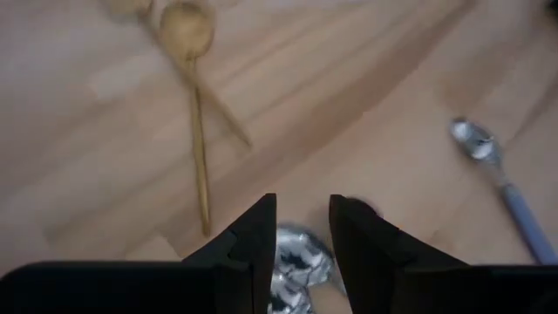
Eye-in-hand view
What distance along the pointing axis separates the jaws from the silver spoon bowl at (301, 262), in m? In the pointing direction, the distance still to close between the jaws and the silver spoon bowl at (301, 262) is 0.058 m.
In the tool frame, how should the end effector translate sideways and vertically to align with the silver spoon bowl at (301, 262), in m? In the end effector's frame, pointing the fingers straight at the silver spoon bowl at (301, 262) calls for a shift of 0.003 m right and 0.074 m down.
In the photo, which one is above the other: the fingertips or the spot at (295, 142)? The spot at (295, 142) appears above the fingertips in the photo.
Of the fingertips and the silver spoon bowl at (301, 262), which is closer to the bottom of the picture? The silver spoon bowl at (301, 262) is nearer the bottom of the picture than the fingertips.
